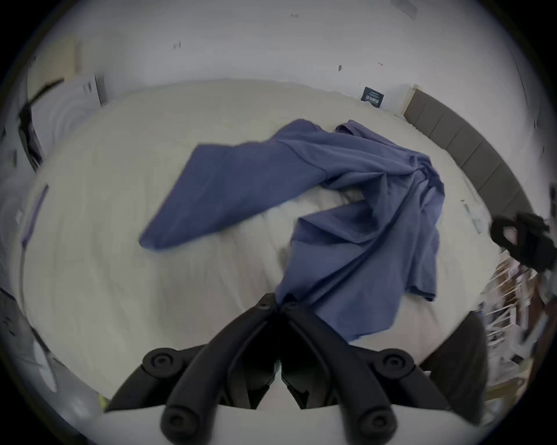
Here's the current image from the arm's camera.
For this photo, is pixel 251,133 or pixel 236,247 closer to the camera? Answer in a sentence.
Of the two, pixel 251,133 and pixel 236,247, the one nearest the camera is pixel 236,247.
At what distance from the camera does pixel 180,251 appear? Answer in a sentence.
The estimated depth of pixel 180,251 from the camera is 129 millimeters.
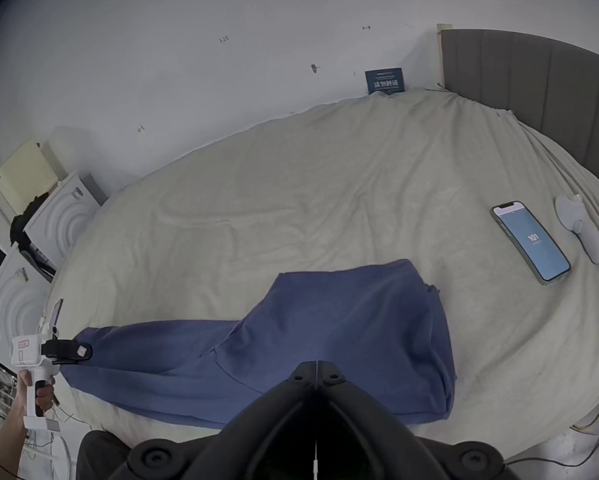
For this photo, is pixel 170,258 or pixel 218,186 closer to the camera? Answer in a sentence.
Of the two, pixel 170,258 and pixel 218,186, the one nearest the camera is pixel 170,258.
At what distance from the camera does pixel 331,141 appear? Answer in a sentence.
The estimated depth of pixel 331,141 from the camera is 566 millimeters.
